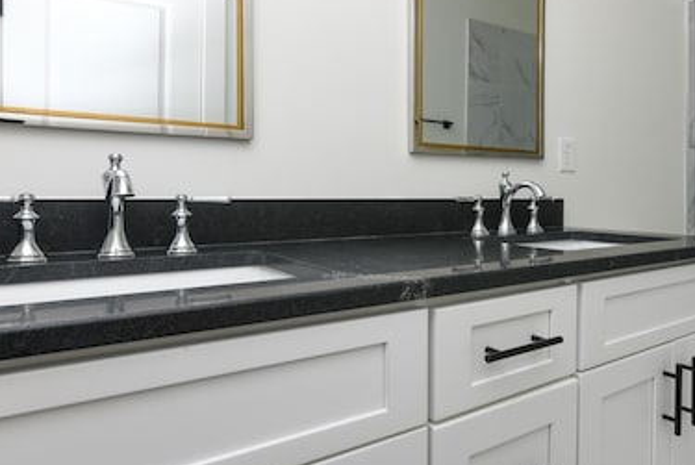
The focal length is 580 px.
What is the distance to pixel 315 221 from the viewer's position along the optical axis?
1266 millimetres

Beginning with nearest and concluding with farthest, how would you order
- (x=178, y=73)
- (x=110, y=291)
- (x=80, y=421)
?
(x=80, y=421) → (x=110, y=291) → (x=178, y=73)

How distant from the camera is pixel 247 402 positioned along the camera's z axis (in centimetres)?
64

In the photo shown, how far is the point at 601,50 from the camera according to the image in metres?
1.84

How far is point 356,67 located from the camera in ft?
4.36

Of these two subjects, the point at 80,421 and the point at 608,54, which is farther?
the point at 608,54

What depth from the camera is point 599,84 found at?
1832 mm

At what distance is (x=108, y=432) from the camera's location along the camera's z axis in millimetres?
570

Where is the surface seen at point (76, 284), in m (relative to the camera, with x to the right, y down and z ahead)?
(-0.40, 0.08, 0.93)

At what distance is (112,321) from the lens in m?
0.55

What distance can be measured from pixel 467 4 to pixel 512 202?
1.79 ft

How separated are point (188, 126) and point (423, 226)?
0.59m

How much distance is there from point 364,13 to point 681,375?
105 cm

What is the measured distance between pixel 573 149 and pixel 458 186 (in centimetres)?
51

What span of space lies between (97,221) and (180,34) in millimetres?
378

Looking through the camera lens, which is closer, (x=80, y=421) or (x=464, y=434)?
(x=80, y=421)

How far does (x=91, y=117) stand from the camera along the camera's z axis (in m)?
1.06

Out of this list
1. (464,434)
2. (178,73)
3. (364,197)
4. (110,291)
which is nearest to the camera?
(464,434)

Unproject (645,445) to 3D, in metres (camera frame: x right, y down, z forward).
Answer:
(0.59, 0.42, 1.06)

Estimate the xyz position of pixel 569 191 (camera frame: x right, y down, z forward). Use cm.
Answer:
(71, -13, 176)

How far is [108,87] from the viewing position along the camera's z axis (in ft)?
3.55

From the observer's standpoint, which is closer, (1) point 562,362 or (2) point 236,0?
(1) point 562,362

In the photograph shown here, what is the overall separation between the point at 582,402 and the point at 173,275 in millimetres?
726
